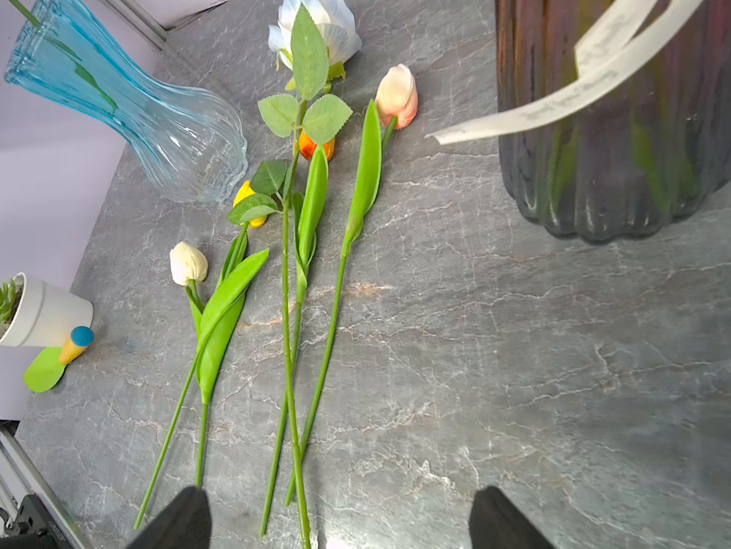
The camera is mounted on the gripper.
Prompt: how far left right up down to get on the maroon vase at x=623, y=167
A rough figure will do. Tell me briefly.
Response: Correction is 119 mm right and 66 mm up.

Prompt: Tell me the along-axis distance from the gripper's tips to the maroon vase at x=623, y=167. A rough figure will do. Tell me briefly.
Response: Estimated 99 mm.

